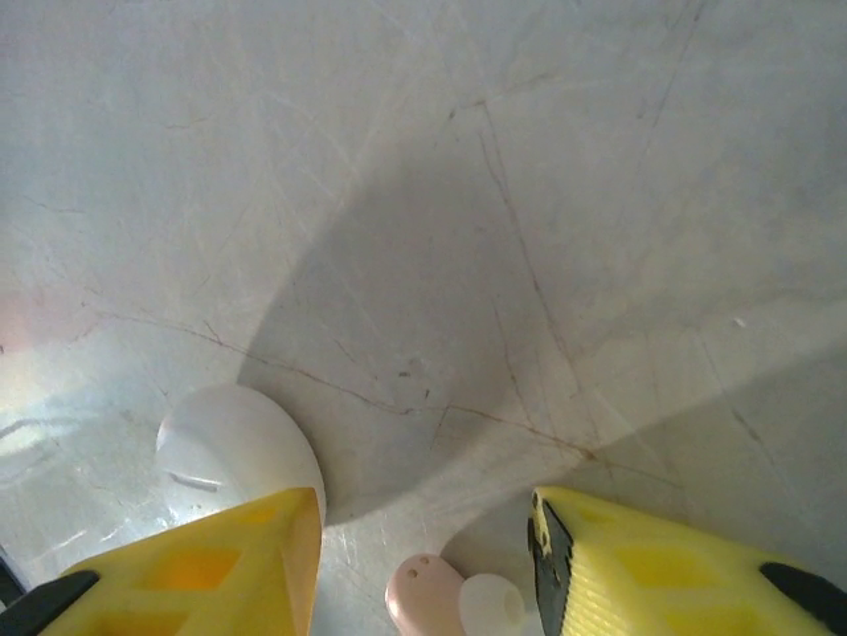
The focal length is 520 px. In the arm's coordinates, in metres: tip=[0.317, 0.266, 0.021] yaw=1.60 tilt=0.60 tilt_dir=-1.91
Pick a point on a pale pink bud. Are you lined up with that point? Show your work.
Pale pink bud: at (424, 594)
Spot straight below the gripper: (457, 485)
Offset right in the image ≈ -0.003 m
Offset up in the image ≈ -0.021 m
Image right, in the arm's axes = (cos(yaw), sin(yaw)) = (cos(1.60), sin(1.60)) = (-0.029, 1.000)
Image up, in the arm's axes = (-sin(yaw), cos(yaw)) = (-1.000, -0.029)
Move = offset right · image right + offset up · image up = -0.003 · (-0.029, 1.000) + (-0.021) · (-1.000, -0.029) = (0.021, -0.002) m
New position = tip + move = (0.317, 0.266) + (0.021, -0.002) = (0.338, 0.264) m
Length of the move = √(0.021² + (-0.002)²) = 0.021 m
Lined up (within 0.02 m)? 0.021 ≥ 0.02, so no
